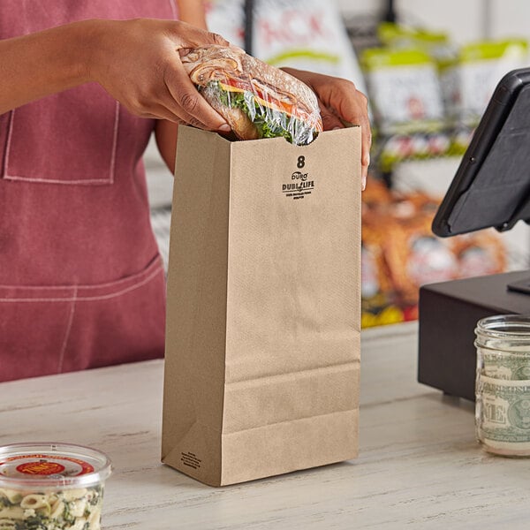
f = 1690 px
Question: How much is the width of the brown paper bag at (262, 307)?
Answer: 0.6 feet

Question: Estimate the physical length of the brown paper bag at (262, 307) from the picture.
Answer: 1.0 feet

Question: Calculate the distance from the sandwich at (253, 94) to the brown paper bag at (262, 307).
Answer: 0.6 feet

